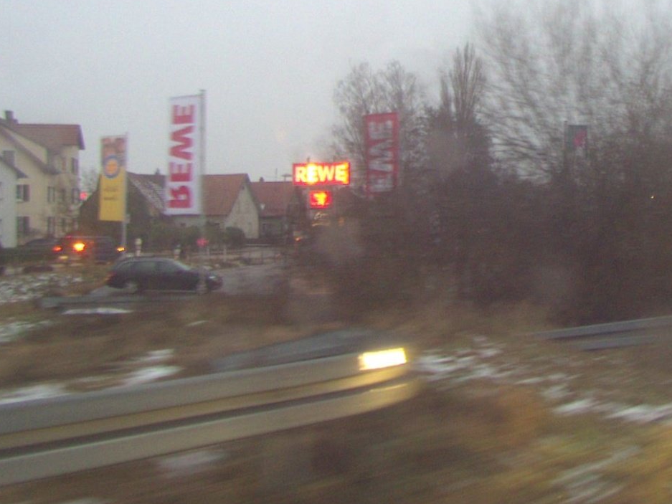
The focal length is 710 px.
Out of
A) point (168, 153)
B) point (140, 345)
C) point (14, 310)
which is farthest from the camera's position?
point (14, 310)

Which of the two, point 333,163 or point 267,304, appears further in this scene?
point 333,163

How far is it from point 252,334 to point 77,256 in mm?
42422

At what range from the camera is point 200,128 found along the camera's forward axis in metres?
25.7

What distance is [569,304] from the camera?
11.8 m

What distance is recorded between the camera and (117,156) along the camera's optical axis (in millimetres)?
36918

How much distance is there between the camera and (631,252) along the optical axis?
1121 centimetres

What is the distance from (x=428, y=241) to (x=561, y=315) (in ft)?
12.5

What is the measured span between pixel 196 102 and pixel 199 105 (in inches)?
6.7

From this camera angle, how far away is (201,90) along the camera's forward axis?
25580 millimetres

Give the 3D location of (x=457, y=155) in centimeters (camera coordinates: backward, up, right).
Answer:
(-1442, 192, 251)

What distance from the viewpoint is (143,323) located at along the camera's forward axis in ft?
41.8

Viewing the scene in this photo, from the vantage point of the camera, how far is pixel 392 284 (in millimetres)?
14930

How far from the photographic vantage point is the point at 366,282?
1483 centimetres

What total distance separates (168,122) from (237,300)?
16.6 metres

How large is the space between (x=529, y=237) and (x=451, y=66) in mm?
3468

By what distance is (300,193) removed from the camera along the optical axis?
45.8 ft

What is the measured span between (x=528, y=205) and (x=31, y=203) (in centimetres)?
6767

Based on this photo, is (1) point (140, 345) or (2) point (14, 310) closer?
(1) point (140, 345)

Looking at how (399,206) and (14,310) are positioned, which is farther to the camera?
(14,310)

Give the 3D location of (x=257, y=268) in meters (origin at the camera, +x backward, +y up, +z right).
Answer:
(-12.04, -0.25, -1.23)

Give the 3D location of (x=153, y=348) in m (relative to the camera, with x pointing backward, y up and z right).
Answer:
(-10.47, -1.26, -2.44)

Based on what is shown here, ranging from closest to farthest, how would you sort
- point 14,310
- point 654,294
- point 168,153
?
point 654,294, point 168,153, point 14,310
